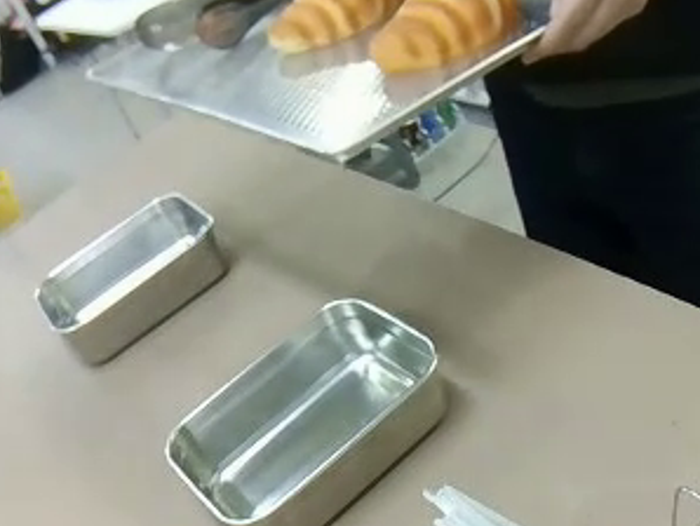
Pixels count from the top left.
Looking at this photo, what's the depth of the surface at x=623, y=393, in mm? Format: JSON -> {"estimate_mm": 543}
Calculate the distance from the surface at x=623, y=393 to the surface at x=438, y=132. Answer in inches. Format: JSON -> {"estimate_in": 88.4}
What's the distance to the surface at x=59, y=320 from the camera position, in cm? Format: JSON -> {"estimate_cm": 82.5}
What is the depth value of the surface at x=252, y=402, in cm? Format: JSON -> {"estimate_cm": 62.7}
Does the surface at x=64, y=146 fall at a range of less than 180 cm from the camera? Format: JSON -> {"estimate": false}
